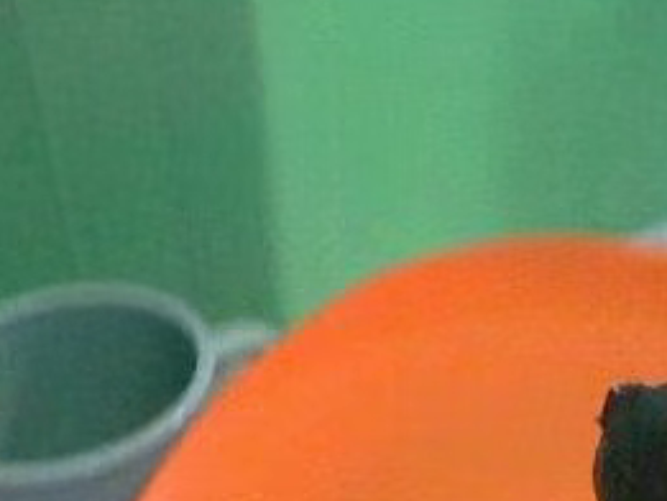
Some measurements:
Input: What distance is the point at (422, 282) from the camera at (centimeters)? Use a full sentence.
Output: From the viewpoint of this photo, the point at (422, 282) is 29.6 cm away.
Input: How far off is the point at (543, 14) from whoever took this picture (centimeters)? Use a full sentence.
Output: From the viewpoint of this photo, the point at (543, 14) is 39.6 cm away.
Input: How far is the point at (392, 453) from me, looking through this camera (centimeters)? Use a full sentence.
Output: The point at (392, 453) has a depth from the camera of 24.7 cm.
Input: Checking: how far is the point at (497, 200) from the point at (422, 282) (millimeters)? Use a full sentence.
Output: A string stretched from the point at (497, 200) to the point at (422, 282) would measure 139 mm.
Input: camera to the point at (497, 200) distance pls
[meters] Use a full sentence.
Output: Seen from the camera, the point at (497, 200) lies at a depth of 0.426 m.
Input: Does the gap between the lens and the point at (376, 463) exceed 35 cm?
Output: nope
